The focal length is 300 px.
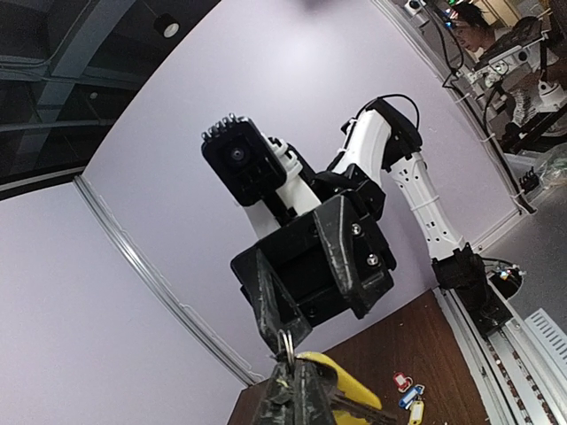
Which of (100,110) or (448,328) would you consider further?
(100,110)

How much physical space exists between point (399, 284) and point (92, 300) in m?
0.838

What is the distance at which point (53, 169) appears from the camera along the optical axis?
2.227 metres

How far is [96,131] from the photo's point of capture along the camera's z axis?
270.3 cm

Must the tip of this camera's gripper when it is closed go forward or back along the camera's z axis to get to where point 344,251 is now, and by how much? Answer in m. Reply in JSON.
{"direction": "forward", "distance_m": 0.046}

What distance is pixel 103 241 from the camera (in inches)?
33.13

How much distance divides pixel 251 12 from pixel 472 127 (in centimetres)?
62.2

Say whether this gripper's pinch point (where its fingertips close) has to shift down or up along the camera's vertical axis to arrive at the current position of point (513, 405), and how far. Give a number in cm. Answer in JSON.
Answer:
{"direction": "down", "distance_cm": 20.8}

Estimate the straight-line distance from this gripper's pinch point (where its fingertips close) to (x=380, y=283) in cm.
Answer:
8.8

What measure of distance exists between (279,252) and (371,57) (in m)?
0.622

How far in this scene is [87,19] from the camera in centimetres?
150.1

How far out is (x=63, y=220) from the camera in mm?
742

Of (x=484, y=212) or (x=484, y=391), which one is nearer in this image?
(x=484, y=391)

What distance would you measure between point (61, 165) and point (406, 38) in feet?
10.283

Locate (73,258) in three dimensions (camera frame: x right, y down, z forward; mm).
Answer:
(-641, 107, 709)

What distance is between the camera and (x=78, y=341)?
58.0 centimetres

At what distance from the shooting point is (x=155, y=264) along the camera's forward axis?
89.8cm

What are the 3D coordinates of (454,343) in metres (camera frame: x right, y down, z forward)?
(0.312, 0.234, 0.481)

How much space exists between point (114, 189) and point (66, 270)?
0.310m

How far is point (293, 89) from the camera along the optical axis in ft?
2.206

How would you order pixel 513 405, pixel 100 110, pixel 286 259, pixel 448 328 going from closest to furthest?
1. pixel 286 259
2. pixel 513 405
3. pixel 448 328
4. pixel 100 110

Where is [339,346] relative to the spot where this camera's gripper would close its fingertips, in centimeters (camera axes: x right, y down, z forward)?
(13.0, 29.2, 67.3)

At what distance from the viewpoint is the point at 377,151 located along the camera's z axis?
0.401 meters

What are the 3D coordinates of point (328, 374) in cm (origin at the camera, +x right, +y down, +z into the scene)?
(1.3, 5.3, 9.5)

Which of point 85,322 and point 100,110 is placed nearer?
point 85,322

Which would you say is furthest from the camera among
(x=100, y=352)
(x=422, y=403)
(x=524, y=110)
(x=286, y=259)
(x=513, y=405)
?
(x=524, y=110)

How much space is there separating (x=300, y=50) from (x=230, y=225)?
19.32 inches
